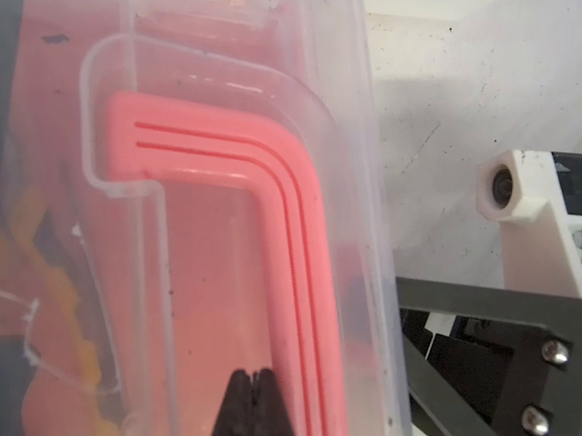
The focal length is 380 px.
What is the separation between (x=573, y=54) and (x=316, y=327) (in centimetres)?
43.3

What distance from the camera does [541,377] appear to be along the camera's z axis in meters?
0.14

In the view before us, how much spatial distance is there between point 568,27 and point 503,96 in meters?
0.14

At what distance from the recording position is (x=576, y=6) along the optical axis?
403 mm

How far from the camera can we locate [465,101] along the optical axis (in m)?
0.32

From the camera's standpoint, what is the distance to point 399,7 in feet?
0.88

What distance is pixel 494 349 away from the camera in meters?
0.16

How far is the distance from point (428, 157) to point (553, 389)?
7.17 inches

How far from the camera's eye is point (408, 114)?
0.941 feet

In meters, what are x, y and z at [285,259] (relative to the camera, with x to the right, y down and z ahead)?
(-0.002, 0.010, 0.104)

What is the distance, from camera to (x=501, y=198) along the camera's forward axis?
20.8 centimetres

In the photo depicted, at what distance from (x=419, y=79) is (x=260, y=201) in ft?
0.78

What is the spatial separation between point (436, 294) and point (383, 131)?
5.83 inches

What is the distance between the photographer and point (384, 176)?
273mm

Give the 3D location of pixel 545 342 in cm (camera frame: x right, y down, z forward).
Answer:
(8.7, 3.9, 14.6)

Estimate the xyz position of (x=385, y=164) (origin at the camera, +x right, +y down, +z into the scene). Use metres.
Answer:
(0.065, -0.036, 0.274)

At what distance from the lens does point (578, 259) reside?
0.19m
